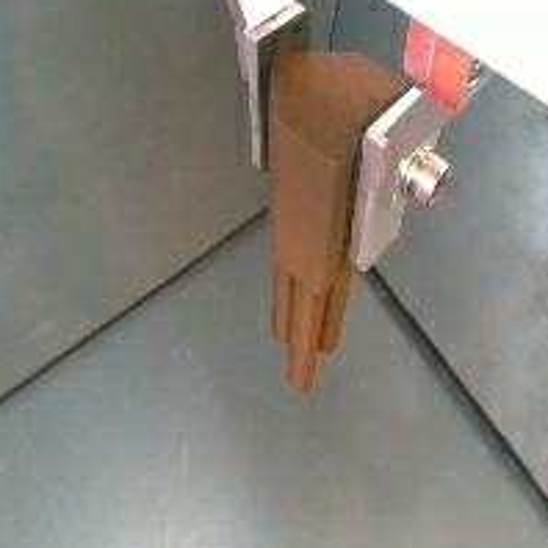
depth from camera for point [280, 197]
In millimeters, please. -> The depth is 134 millimeters.
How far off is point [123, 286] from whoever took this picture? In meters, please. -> The camera is 0.307 meters from point [123, 286].
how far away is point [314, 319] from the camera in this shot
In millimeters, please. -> Point [314, 319] sits about 166 millimeters away.
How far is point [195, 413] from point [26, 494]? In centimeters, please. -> approx 10.5 centimeters
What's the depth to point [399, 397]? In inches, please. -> Roughly 12.0 inches.
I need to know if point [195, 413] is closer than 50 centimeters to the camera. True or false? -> True.
